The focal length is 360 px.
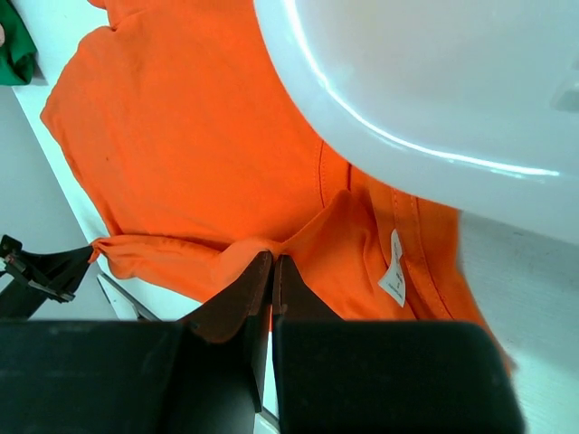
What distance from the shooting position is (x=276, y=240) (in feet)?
0.93

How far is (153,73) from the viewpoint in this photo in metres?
0.29

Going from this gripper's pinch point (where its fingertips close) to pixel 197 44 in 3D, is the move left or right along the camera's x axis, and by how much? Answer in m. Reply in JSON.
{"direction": "left", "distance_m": 0.057}

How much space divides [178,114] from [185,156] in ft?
0.13

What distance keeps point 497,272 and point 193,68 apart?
0.770 ft

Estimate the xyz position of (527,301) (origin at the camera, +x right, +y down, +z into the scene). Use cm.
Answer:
(11.3, 3.8, 16.6)

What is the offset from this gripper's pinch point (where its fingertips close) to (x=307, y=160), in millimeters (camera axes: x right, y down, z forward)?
(17, -55, 71)

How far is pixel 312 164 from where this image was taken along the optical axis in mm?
219

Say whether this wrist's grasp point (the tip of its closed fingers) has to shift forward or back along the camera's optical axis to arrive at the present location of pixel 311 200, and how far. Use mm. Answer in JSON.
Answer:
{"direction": "forward", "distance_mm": 85}

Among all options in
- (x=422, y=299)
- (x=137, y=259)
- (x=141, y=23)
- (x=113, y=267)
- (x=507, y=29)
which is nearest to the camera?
(x=507, y=29)

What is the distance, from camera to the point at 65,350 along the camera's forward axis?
3.2 centimetres

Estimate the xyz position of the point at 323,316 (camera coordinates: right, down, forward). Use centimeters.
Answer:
(0.8, 2.2, 8.1)

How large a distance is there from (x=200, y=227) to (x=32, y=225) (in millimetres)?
591

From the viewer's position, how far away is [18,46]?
0.45m

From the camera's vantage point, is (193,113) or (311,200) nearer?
(311,200)

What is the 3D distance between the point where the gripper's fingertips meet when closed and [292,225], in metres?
0.11

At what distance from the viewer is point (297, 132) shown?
216 mm

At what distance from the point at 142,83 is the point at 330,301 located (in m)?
0.25

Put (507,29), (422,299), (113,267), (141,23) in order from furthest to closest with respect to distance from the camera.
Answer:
(113,267)
(141,23)
(422,299)
(507,29)

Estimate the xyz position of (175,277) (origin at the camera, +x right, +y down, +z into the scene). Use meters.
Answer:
(-0.157, 0.075, 0.483)

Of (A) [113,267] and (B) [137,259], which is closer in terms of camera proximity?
(B) [137,259]

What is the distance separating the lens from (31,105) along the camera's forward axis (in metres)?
0.60

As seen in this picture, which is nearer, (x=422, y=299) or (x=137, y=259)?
(x=422, y=299)

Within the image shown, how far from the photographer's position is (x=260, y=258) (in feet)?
0.43

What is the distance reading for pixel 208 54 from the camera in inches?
9.40

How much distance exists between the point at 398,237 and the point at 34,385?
7.08 inches

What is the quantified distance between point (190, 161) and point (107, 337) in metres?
0.30
